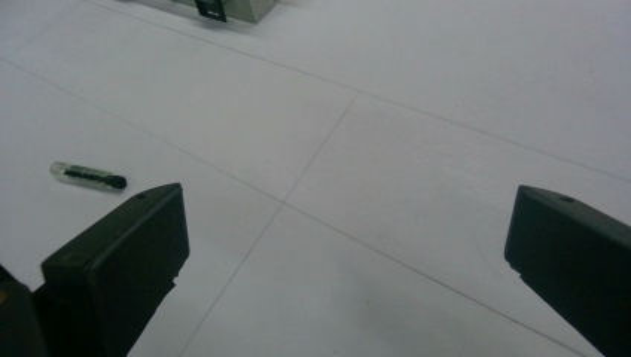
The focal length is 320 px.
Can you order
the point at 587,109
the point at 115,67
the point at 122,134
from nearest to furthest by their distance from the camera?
the point at 587,109, the point at 122,134, the point at 115,67

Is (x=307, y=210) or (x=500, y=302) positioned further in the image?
(x=307, y=210)

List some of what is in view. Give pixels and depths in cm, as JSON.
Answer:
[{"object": "tube", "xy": [88, 176], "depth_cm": 20.1}]

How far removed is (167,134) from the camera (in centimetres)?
22.1

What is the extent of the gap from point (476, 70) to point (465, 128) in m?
0.051

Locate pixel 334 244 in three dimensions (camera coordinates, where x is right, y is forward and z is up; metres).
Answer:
(0.010, 0.169, -0.035)

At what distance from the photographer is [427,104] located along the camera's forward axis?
0.206 metres

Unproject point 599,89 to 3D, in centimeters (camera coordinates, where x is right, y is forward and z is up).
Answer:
(17.3, 19.5, 5.4)

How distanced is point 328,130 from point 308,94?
0.034m

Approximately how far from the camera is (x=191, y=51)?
26.2 centimetres

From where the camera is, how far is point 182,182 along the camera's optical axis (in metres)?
0.200

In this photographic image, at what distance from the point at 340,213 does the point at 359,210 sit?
0.011 metres

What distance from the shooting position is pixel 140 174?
0.676 ft

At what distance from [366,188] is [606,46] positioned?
188 millimetres

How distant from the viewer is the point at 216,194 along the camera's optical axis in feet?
0.631

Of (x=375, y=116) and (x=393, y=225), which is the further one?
(x=375, y=116)

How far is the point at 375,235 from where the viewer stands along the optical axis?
16.8 cm

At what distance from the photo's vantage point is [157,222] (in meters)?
0.074
